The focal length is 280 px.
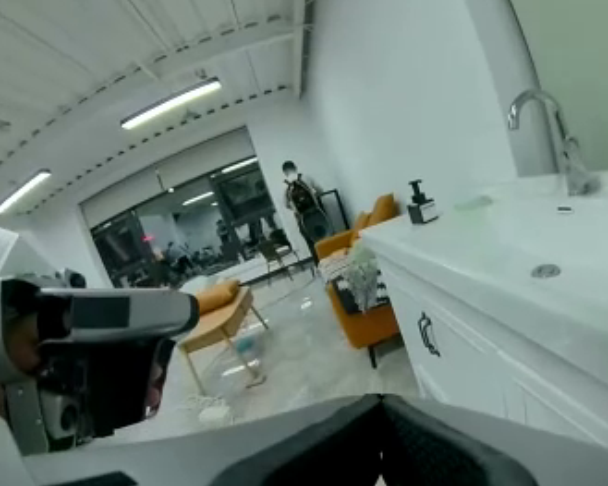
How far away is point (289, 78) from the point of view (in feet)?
13.660

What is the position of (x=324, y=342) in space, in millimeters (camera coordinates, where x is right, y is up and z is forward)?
(125, -719, 1953)

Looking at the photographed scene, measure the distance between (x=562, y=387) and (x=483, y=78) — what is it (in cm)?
91.5

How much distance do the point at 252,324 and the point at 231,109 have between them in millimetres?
3459

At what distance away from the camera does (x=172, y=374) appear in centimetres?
249.0

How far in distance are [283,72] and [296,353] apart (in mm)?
3864

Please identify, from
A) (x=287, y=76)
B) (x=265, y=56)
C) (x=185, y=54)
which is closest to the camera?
(x=185, y=54)

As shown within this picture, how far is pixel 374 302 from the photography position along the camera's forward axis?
1307mm

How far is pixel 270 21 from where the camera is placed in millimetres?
2680

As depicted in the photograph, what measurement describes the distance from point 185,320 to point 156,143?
5353 mm

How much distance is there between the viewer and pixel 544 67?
0.592m

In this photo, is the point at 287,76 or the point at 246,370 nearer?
the point at 246,370

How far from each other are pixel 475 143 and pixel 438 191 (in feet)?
1.372

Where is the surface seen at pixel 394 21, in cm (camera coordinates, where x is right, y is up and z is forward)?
(35.8, 106.5, 108.5)

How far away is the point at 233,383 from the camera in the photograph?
1.920 metres

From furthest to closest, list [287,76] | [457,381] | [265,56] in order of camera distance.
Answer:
[287,76], [265,56], [457,381]

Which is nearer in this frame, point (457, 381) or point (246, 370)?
point (457, 381)

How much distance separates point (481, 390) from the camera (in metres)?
0.437

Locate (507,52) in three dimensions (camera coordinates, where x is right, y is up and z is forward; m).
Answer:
(0.609, 0.647, 0.646)

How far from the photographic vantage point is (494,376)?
36.4 cm

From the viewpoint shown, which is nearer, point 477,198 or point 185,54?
point 477,198

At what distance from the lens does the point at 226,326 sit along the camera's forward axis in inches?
72.80

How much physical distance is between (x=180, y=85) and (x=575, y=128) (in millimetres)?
4002
